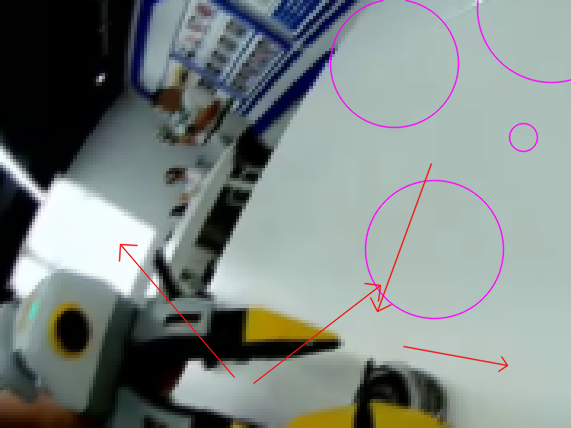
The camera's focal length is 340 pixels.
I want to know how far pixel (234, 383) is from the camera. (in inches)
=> 12.4 inches
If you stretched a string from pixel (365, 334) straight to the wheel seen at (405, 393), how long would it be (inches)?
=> 2.8 inches
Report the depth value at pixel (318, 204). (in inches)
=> 14.0 inches
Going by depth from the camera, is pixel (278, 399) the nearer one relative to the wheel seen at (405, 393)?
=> Nope
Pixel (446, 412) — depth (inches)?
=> 4.5 inches
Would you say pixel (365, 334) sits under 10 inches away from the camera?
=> Yep
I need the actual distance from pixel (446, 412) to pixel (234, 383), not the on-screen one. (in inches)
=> 9.8 inches
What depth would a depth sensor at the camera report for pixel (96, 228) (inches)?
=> 150.6 inches
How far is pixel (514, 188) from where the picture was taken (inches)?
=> 5.7 inches
